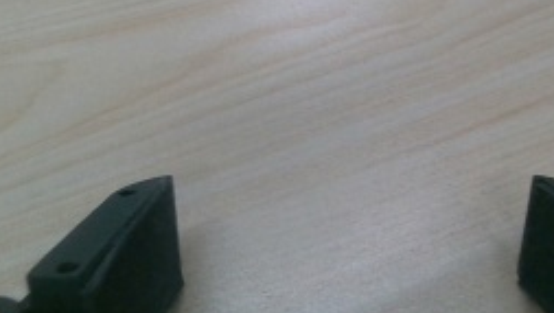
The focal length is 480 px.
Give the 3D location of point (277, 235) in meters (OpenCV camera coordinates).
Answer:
(0.000, 0.018, 0.111)

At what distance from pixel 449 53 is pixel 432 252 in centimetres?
6.3

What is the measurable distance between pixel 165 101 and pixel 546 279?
0.331 feet

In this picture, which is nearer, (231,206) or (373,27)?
(231,206)

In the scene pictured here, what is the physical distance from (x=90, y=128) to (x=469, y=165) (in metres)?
0.099

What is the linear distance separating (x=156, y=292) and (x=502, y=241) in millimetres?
78

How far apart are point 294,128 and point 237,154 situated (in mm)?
17

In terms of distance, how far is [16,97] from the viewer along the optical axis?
0.446 feet

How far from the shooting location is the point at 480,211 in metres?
0.111

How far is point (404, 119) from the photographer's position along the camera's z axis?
0.126 metres

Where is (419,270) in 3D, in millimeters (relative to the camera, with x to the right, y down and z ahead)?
(32, 26, 105)

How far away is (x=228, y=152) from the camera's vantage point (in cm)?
12.4

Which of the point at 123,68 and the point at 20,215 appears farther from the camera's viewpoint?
the point at 123,68

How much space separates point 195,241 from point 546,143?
0.304ft

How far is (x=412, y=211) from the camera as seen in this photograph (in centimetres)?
11.2

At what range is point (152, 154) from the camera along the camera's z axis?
0.124 m

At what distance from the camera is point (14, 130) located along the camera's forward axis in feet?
0.427

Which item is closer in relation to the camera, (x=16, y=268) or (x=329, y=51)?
(x=16, y=268)

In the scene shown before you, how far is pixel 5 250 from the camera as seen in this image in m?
0.112

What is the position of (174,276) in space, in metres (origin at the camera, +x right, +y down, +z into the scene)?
(-0.021, 0.025, 0.098)

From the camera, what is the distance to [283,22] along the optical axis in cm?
14.7
